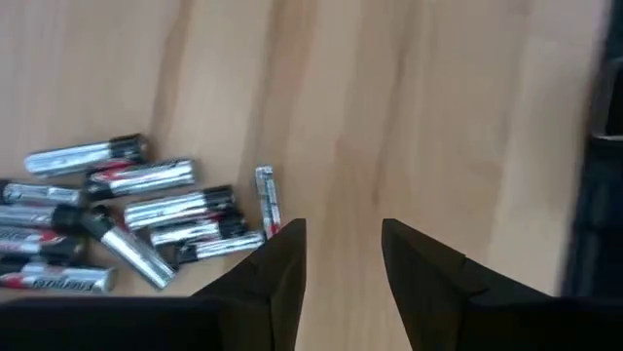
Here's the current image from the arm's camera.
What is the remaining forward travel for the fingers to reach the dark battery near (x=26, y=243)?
Approximately 1.0 inches
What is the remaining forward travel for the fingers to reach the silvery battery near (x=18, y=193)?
Approximately 1.4 inches
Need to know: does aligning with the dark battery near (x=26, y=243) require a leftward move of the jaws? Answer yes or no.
Yes
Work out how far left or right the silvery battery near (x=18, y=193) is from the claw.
Left by 5.8 inches
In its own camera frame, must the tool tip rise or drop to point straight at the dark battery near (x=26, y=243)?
Down
